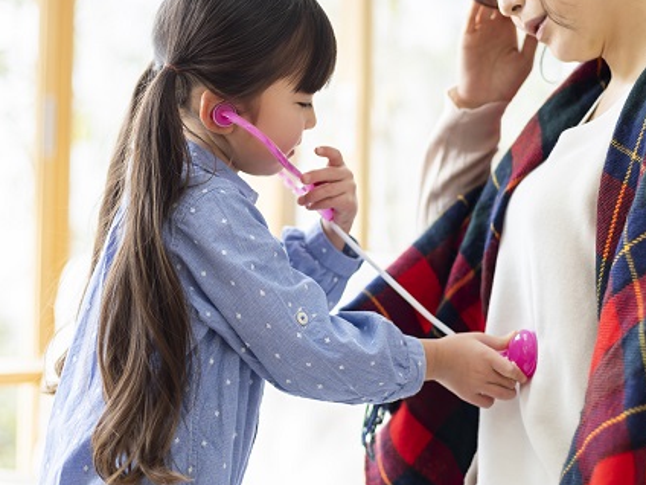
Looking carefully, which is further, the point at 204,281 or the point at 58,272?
the point at 58,272

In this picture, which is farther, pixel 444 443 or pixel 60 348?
pixel 60 348

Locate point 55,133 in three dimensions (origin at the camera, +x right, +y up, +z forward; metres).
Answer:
(-0.66, 0.27, 2.88)

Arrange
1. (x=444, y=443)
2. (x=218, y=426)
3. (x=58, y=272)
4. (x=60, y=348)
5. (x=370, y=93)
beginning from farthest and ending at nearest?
(x=370, y=93) > (x=58, y=272) > (x=60, y=348) > (x=444, y=443) > (x=218, y=426)

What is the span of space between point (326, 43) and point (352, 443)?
95 centimetres

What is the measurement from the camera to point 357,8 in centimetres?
340

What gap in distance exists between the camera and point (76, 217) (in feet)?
9.77

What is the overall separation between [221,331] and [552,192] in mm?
416

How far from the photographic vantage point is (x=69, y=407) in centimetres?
133

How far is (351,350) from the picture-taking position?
1.28 meters

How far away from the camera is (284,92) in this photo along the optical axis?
139 centimetres

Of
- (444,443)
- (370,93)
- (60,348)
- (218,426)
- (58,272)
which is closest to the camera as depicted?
(218,426)

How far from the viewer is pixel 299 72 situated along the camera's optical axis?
4.60 ft

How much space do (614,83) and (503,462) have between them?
486 millimetres

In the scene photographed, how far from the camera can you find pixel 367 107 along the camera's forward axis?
3.42 meters

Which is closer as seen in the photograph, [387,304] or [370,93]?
[387,304]

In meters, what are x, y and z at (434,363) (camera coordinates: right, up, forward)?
(0.13, -0.14, 1.34)

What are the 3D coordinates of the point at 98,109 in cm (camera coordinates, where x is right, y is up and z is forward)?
(-58, 35, 300)

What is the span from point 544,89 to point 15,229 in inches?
60.3

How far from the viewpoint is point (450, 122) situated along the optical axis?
1715 millimetres

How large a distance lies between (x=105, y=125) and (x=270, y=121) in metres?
1.70

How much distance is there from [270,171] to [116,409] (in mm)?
369

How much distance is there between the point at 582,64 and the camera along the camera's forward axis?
1.55 m
